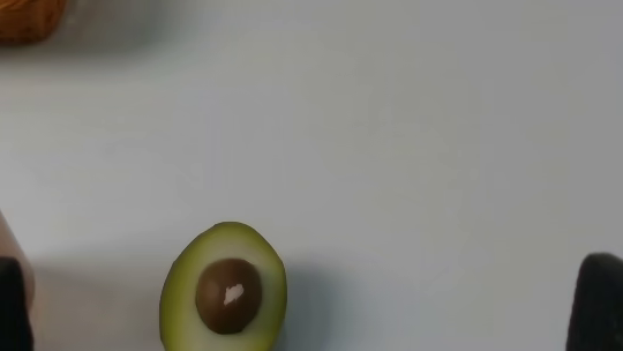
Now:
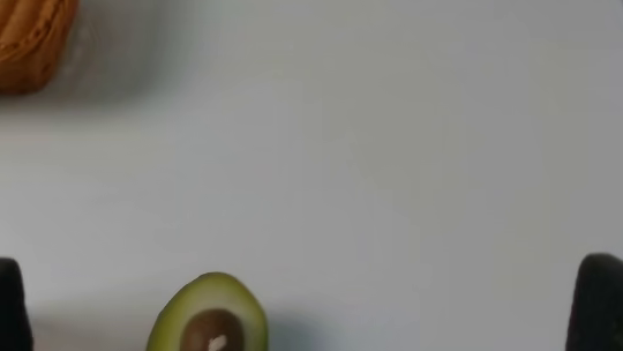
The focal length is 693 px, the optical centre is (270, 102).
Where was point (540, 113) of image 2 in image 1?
[564, 60]
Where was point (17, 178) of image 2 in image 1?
[22, 130]
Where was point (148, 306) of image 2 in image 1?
[160, 257]
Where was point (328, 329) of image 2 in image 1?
[346, 280]
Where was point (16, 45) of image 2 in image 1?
out of view
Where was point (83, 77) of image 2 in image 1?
[88, 28]
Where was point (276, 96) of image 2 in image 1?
[288, 46]
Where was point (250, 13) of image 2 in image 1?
out of view
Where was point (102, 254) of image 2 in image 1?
[111, 206]
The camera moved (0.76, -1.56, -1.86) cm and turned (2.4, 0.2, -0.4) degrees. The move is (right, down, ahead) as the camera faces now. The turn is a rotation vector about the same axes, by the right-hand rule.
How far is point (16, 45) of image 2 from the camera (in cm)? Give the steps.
In image 1: out of view, so can't triangulate
Estimated depth ≈ 50.0 cm
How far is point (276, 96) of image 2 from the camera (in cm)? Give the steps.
In image 1: (288, 46)
Lens distortion: small
With the camera's turn undone = (288, 46) rotated by (-2.4, -0.2, 0.4) degrees = (286, 75)
Shift in y = 75 - 96 = -21 px
Pixels from centre = 75 - 102 = -27 px
Depth = (focal length × move down - pixels from centre × move ahead) / shift = (693 × (-1.56) - (-27) × (-1.86)) / (-21) = (-1081.08 - 50.22) / (-21) = -1131.3 / (-21) = 53.9 cm
